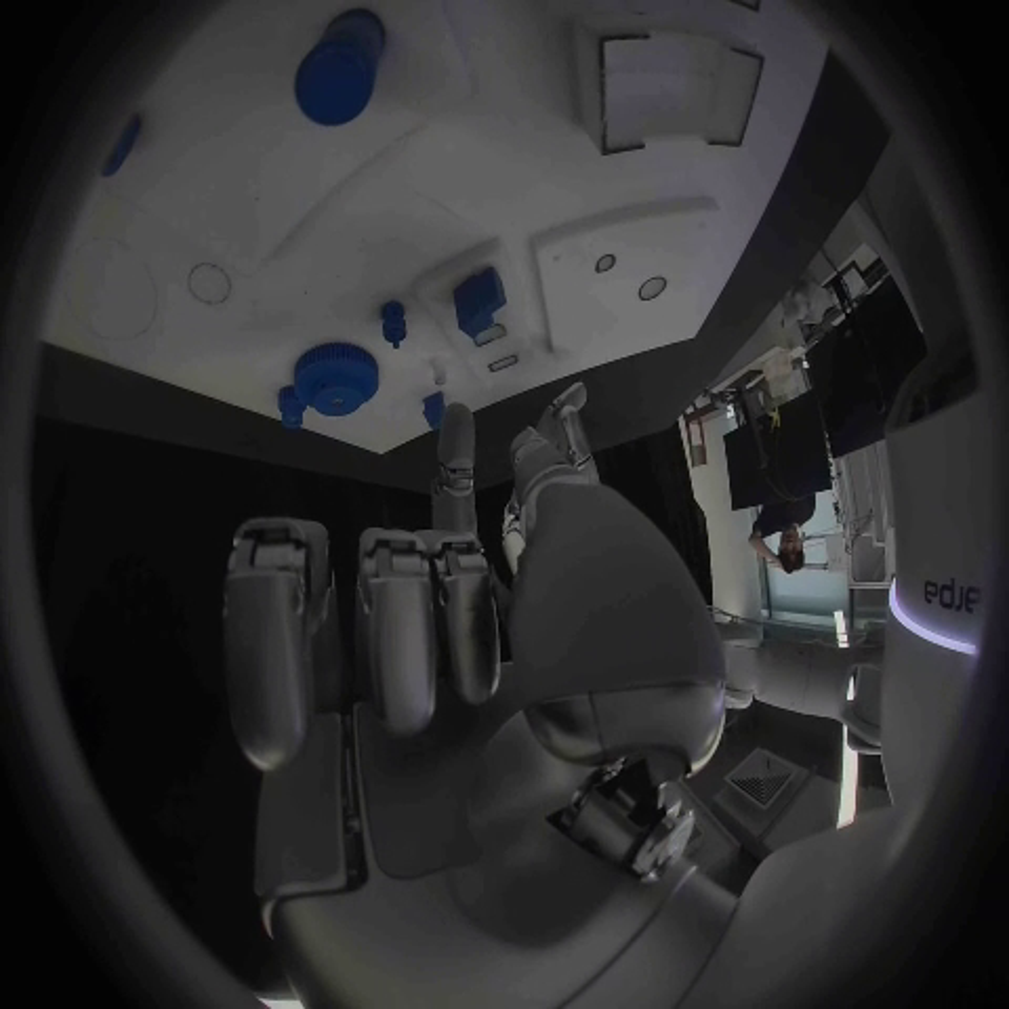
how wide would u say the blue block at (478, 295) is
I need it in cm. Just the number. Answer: 2.9
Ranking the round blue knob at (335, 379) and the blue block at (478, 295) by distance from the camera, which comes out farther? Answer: round blue knob
